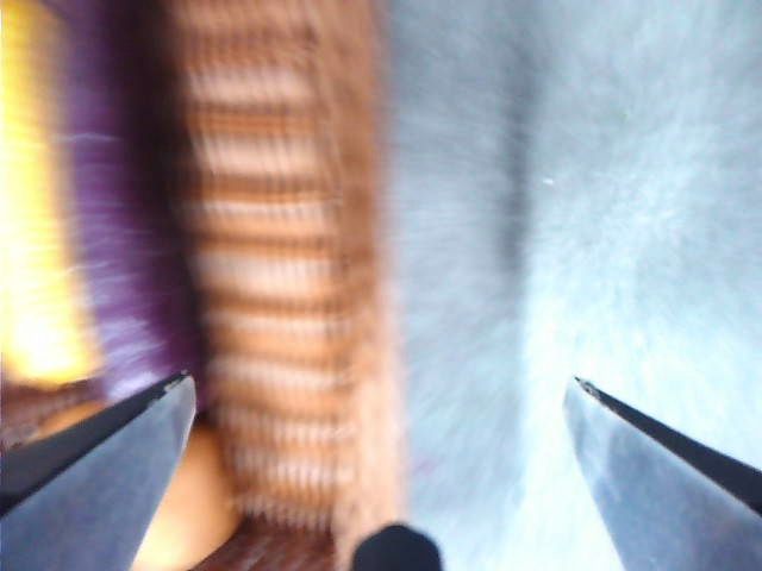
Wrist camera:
How far is the eggplant at pixel [113, 214] from my fingertips? Use m.
=> 0.093 metres.
